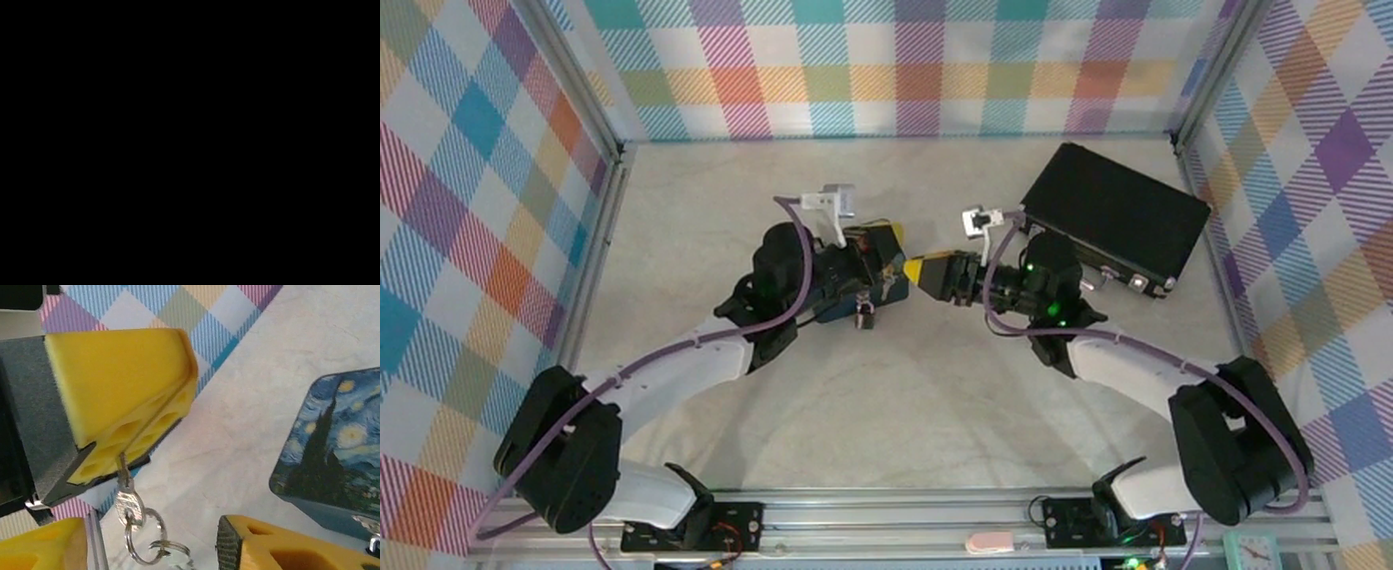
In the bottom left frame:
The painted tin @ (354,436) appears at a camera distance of 0.25 metres.
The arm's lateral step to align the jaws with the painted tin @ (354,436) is 0.16 metres to the right.
